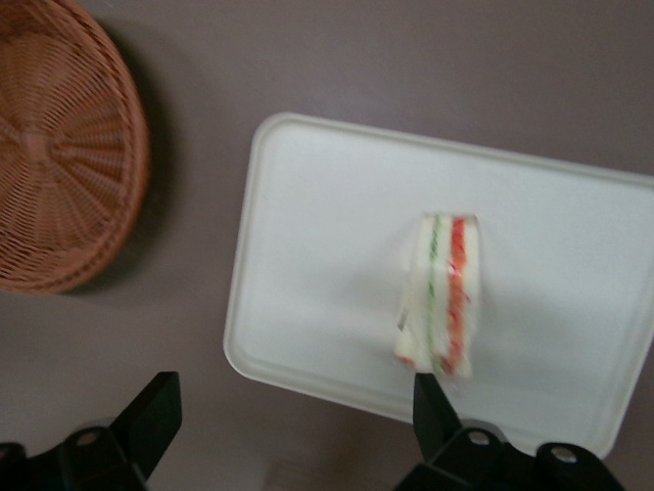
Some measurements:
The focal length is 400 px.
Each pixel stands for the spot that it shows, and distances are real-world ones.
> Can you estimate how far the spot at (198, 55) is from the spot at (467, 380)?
~40.3 centimeters
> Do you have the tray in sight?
yes
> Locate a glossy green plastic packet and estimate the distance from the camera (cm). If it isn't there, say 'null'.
null
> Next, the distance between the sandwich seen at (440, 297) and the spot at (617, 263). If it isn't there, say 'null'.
I'd say 15.1 centimeters.
